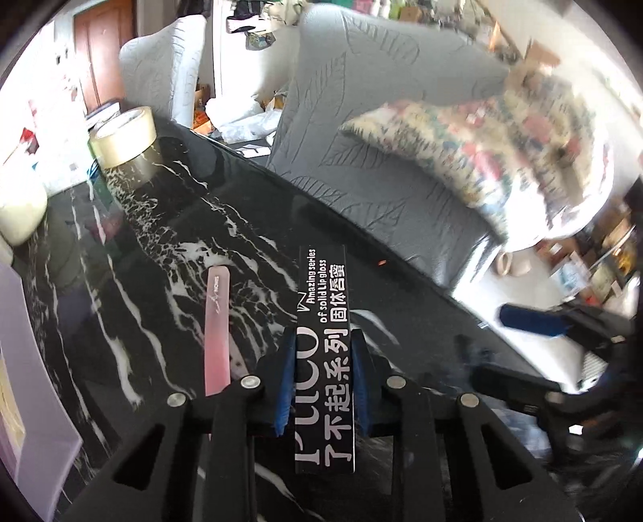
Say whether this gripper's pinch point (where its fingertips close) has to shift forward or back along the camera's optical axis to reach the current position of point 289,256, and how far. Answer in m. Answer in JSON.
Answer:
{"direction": "forward", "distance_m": 0.051}

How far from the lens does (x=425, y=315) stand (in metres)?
0.168

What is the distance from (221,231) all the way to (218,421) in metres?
0.158

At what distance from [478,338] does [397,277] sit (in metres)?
0.085

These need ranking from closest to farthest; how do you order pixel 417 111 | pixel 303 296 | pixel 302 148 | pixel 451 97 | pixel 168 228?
pixel 303 296 < pixel 168 228 < pixel 417 111 < pixel 451 97 < pixel 302 148

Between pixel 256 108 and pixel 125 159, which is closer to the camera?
pixel 125 159

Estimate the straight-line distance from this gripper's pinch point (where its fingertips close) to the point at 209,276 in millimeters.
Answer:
81

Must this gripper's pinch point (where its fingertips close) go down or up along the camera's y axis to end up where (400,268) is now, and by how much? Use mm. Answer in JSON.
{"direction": "up", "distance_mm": 37}

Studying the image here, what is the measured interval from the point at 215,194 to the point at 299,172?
0.203 metres

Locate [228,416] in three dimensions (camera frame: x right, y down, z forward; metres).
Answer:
(-0.027, 0.043, 0.060)

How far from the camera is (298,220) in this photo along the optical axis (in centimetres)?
20.2

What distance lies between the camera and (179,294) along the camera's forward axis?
0.501ft

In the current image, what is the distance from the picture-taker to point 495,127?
18.2 cm

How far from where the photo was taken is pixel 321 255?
13.4 centimetres

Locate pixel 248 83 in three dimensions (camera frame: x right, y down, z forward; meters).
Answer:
(-0.567, -1.497, 1.476)

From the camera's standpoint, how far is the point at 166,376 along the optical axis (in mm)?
122

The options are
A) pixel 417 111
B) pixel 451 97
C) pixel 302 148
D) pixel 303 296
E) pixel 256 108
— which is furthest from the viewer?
pixel 256 108

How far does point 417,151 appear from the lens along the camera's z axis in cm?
21.5

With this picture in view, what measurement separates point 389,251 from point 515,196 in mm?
158

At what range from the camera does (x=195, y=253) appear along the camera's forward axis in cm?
17.2

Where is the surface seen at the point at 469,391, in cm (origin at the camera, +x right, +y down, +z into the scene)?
(10.8, 8.6, 13.8)

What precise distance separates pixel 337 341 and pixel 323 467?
5.8cm

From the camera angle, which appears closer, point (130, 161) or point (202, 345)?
point (202, 345)

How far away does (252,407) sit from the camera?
0.229 ft

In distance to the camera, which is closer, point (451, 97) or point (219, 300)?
point (219, 300)

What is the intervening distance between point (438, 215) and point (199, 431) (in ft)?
1.103

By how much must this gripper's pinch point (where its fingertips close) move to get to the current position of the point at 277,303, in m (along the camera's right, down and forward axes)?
(-0.028, -0.014, 0.030)
